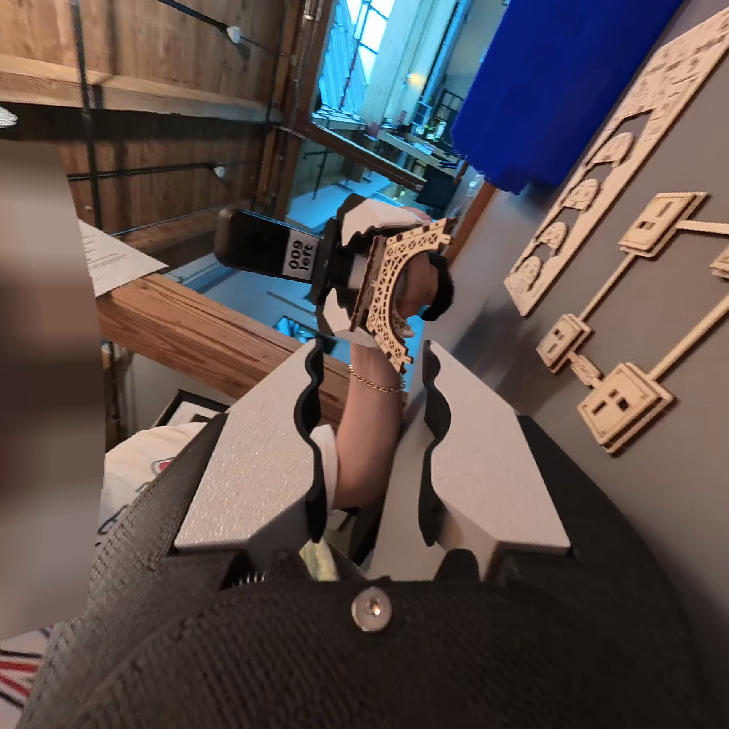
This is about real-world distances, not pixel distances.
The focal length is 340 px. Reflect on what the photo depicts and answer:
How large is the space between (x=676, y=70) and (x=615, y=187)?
0.068 meters

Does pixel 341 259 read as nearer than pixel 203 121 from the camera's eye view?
Yes

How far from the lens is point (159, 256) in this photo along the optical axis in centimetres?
383.5

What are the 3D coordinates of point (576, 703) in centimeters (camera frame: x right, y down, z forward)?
(2.6, 4.1, 4.0)

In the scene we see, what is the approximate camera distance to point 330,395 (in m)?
0.914

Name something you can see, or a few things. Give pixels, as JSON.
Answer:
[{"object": "thin gold chain", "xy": [374, 385]}, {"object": "white sleeve", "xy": [325, 458]}]

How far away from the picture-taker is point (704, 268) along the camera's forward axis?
0.360 ft

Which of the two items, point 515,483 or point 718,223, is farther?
point 718,223

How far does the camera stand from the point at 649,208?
14.4 centimetres

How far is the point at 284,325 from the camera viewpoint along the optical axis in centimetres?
431.2

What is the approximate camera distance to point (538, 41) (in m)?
0.241

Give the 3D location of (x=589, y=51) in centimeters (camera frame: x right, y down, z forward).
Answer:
(15.8, -21.9, 24.1)

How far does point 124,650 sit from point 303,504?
0.032 m

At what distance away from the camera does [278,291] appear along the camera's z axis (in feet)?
15.721

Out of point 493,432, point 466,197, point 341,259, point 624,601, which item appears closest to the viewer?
point 624,601

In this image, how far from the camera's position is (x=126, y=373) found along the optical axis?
373.2cm

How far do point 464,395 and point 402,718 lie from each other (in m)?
0.072

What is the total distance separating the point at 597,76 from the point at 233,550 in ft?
1.180
